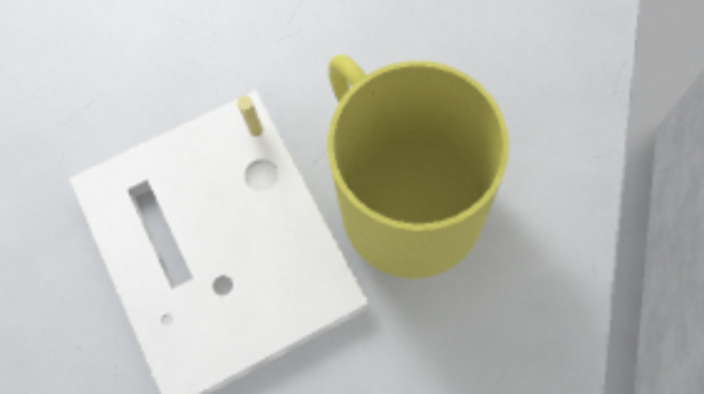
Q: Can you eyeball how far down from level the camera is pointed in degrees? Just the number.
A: 72
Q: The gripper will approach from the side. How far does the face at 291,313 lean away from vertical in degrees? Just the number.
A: 90
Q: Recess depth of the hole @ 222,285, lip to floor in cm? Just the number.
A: 1
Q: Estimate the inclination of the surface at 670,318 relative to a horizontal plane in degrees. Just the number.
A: 90
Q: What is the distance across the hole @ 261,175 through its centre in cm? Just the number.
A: 2
